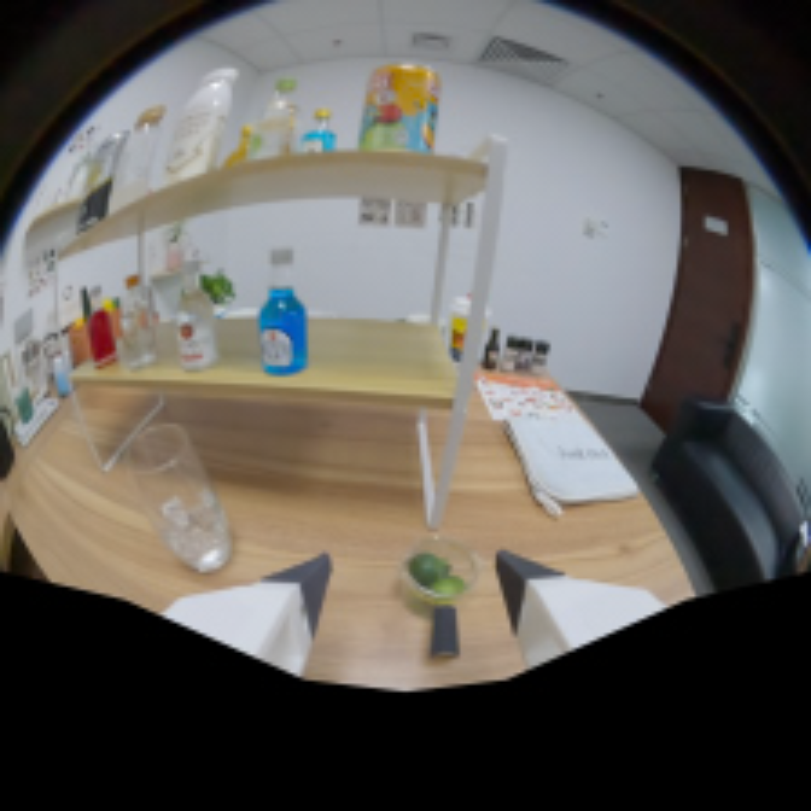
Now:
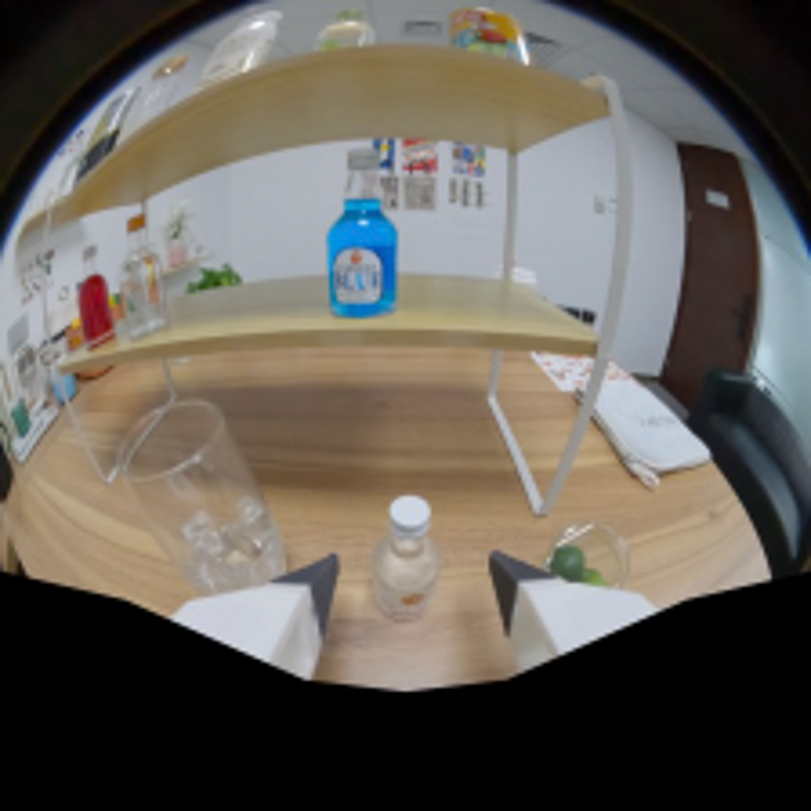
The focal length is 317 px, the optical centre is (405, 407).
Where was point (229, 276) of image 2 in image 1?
[222, 283]
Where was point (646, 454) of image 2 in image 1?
[553, 485]
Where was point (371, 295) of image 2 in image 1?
[284, 360]
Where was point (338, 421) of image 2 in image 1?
[288, 436]
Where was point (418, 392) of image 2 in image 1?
[360, 415]
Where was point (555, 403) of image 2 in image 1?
[482, 431]
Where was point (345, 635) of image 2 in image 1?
hidden
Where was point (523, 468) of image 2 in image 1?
[428, 488]
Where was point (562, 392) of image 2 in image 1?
[493, 421]
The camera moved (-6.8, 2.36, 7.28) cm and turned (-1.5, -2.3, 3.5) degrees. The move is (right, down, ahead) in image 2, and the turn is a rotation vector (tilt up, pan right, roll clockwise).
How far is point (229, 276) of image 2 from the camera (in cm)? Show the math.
Match in image 1: (222, 283)
Lens distortion: too large to triangulate
Estimated depth ≈ 118.1 cm
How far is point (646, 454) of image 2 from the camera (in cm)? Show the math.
Match in image 1: (553, 485)
Lens distortion: too large to triangulate
Estimated depth ≈ 27.8 cm
